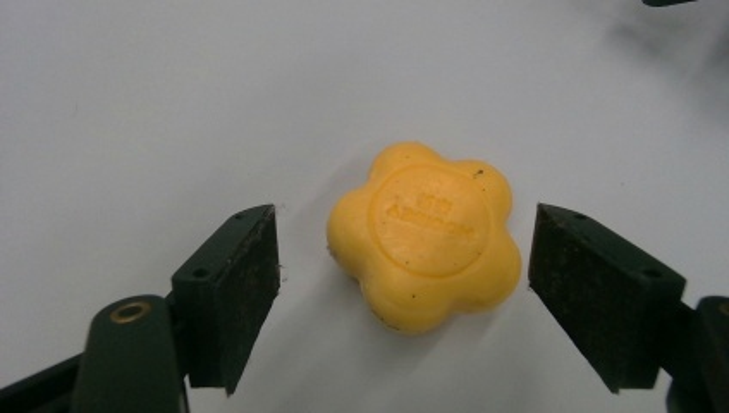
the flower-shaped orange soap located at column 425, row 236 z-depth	11.3 cm
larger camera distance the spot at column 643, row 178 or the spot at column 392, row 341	the spot at column 643, row 178
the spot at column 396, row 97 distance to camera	18.0 cm
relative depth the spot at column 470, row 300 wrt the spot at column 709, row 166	-5.2 cm
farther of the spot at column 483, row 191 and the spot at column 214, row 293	the spot at column 483, row 191
